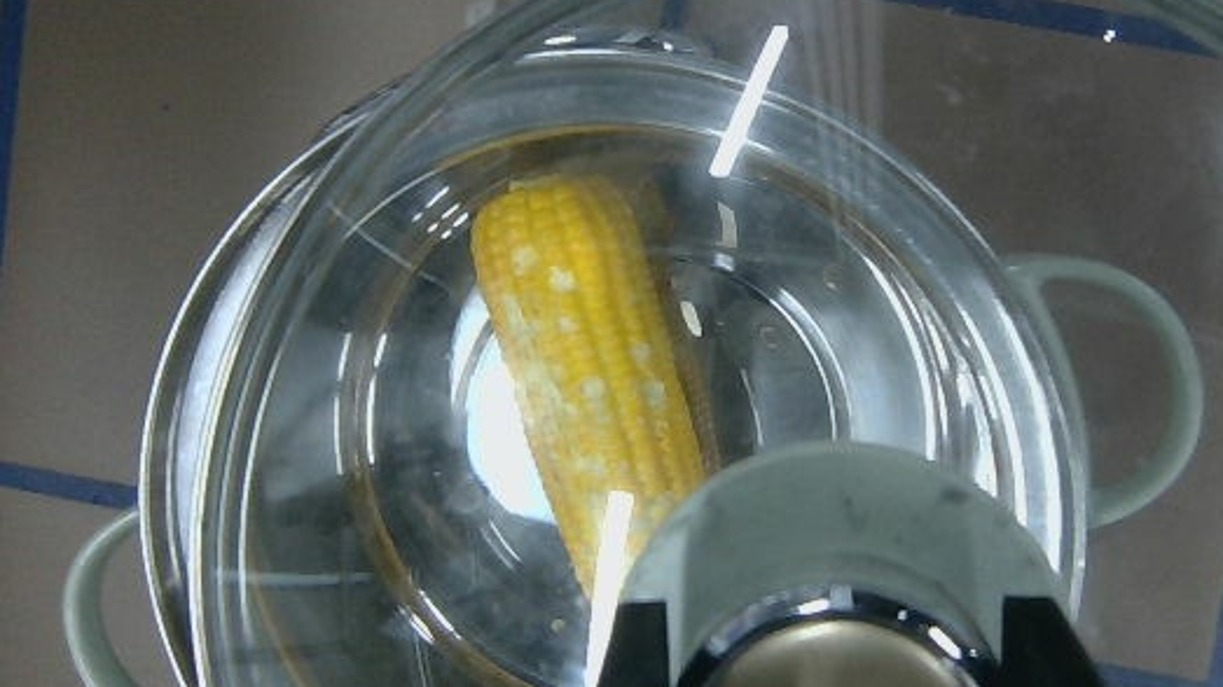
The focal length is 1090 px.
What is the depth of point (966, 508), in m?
0.164
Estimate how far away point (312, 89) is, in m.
0.402
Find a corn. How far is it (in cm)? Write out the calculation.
Position in the image: (557, 248)
Endpoints: (519, 398), (673, 350)
Span in pixels = √((673 − 519)² + (398 − 350)²) = 161 px
Physical span ≈ 4.6 cm
Distance = focal length × physical span / span in pixels = 1090 × 4.6 / 161 = 31.1 cm
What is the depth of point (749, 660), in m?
0.138
